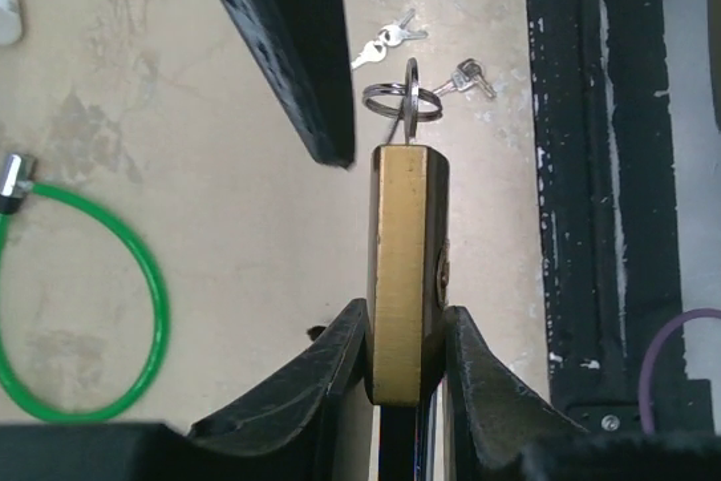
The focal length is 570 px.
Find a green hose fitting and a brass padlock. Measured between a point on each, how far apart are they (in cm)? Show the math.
Green hose fitting: at (15, 184), depth ≈ 52.5 cm
Brass padlock: at (409, 166), depth ≈ 9.9 cm
Difference across the image ≈ 39.1 cm
Depth difference = 52.5 - 9.9 = 42.6 cm
Straight-line distance = sqrt(difference across the image^2 + depth difference^2) = sqrt(39.1^2 + 42.6^2) = 57.8 cm
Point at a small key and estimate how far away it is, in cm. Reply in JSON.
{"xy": [375, 51], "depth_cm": 51.0}
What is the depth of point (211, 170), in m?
0.522
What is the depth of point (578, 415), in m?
0.470
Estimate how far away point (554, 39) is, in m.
0.489
